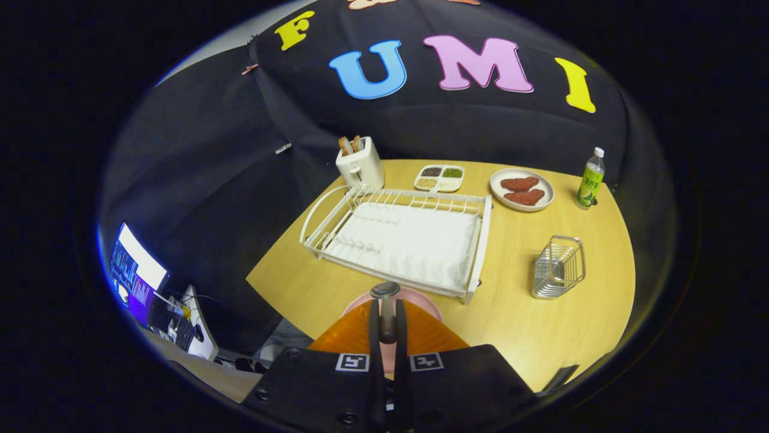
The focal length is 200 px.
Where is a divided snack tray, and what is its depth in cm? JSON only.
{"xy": [439, 178], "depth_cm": 63.5}
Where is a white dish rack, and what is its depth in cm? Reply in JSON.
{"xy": [402, 237], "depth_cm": 48.3}
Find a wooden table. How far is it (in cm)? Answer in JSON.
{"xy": [522, 337], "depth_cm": 22.9}
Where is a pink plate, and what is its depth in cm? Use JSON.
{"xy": [424, 298], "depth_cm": 34.4}
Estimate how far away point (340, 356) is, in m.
0.06
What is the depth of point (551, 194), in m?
0.43
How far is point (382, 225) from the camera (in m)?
0.54
